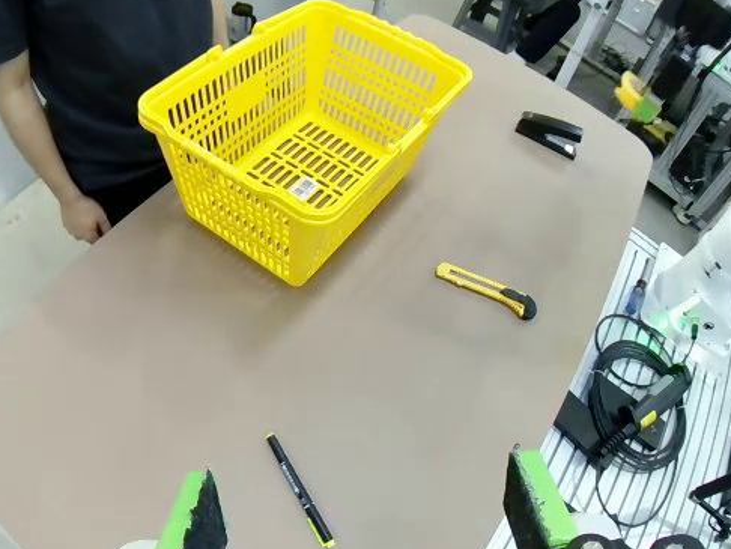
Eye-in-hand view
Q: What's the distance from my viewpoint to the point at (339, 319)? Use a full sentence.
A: Along the camera's viewing axis, the point at (339, 319) is 651 millimeters out.
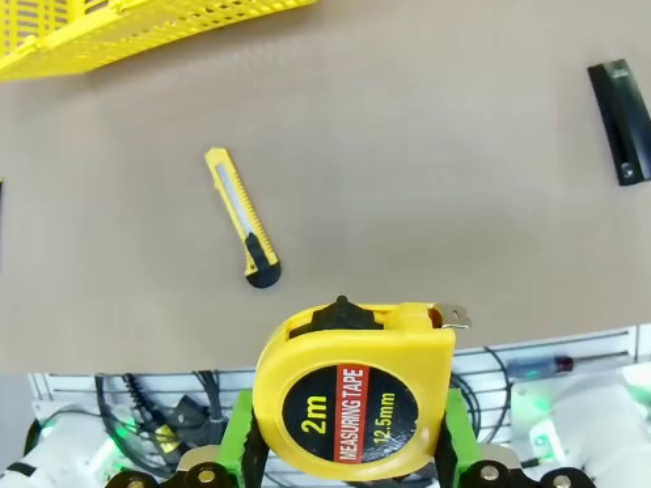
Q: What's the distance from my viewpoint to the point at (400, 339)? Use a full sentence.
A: Along the camera's viewing axis, the point at (400, 339) is 111 millimeters out.
